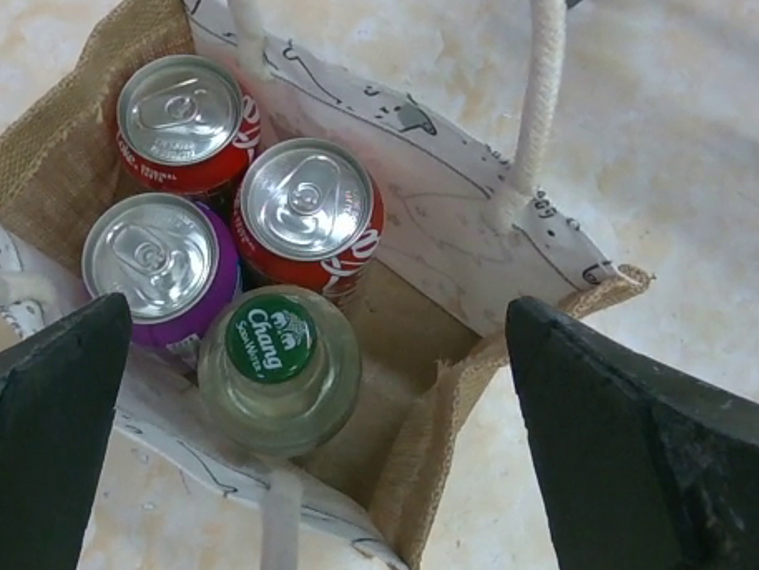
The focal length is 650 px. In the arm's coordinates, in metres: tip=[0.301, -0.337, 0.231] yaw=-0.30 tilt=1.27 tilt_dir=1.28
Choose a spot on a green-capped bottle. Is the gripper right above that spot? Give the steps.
Green-capped bottle: at (281, 354)
Where the gripper would land: (328, 377)
Error right in the image: about -0.013 m
Error up in the image: about -0.001 m
Image right, in the arm's axes = (cos(yaw), sin(yaw)) = (cos(-0.30), sin(-0.30)) = (0.955, -0.296)
Image up, in the arm's axes = (-sin(yaw), cos(yaw)) = (0.296, 0.955)
Move = error right * image right + error up * image up = -0.013 * (0.955, -0.296) + (-0.001) * (0.296, 0.955) = (-0.013, 0.003) m
Target = tip + move = (0.301, -0.337) + (-0.013, 0.003) = (0.288, -0.334) m
Length of the move = sqrt((-0.013)^2 + 0.003^2) = 0.013 m
Lined up (within 0.02 m)? 0.013 < 0.02, so yes
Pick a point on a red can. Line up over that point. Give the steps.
Red can: at (308, 220)
Where the gripper would land: (328, 377)
Error right in the image: about -0.008 m
Error up in the image: about 0.064 m
Image right, in the arm's axes = (cos(yaw), sin(yaw)) = (cos(-0.30), sin(-0.30)) = (0.955, -0.296)
Image up, in the arm's axes = (-sin(yaw), cos(yaw)) = (0.296, 0.955)
Move = error right * image right + error up * image up = -0.008 * (0.955, -0.296) + 0.064 * (0.296, 0.955) = (0.011, 0.063) m
Target = tip + move = (0.301, -0.337) + (0.011, 0.063) = (0.312, -0.274) m
Length of the move = sqrt(0.011^2 + 0.063^2) = 0.064 m
Already lined up (within 0.02 m)? 0.064 >= 0.02, so no
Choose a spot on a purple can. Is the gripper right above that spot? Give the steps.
Purple can: at (160, 250)
Where the gripper would land: (328, 377)
Error right in the image: about -0.067 m
Error up in the image: about 0.051 m
Image right, in the arm's axes = (cos(yaw), sin(yaw)) = (cos(-0.30), sin(-0.30)) = (0.955, -0.296)
Image up, in the arm's axes = (-sin(yaw), cos(yaw)) = (0.296, 0.955)
Move = error right * image right + error up * image up = -0.067 * (0.955, -0.296) + 0.051 * (0.296, 0.955) = (-0.049, 0.069) m
Target = tip + move = (0.301, -0.337) + (-0.049, 0.069) = (0.252, -0.268) m
Length of the move = sqrt((-0.049)^2 + 0.069^2) = 0.085 m
Lined up (within 0.02 m)? 0.085 >= 0.02, so no
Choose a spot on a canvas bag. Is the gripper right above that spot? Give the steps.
Canvas bag: at (474, 241)
Where the gripper would land: (328, 377)
Error right in the image: about 0.062 m
Error up in the image: about 0.064 m
Image right, in the arm's axes = (cos(yaw), sin(yaw)) = (cos(-0.30), sin(-0.30)) = (0.955, -0.296)
Image up, in the arm's axes = (-sin(yaw), cos(yaw)) = (0.296, 0.955)
Move = error right * image right + error up * image up = 0.062 * (0.955, -0.296) + 0.064 * (0.296, 0.955) = (0.078, 0.043) m
Target = tip + move = (0.301, -0.337) + (0.078, 0.043) = (0.379, -0.294) m
Length of the move = sqrt(0.078^2 + 0.043^2) = 0.089 m
Lined up (within 0.02 m)? 0.089 >= 0.02, so no
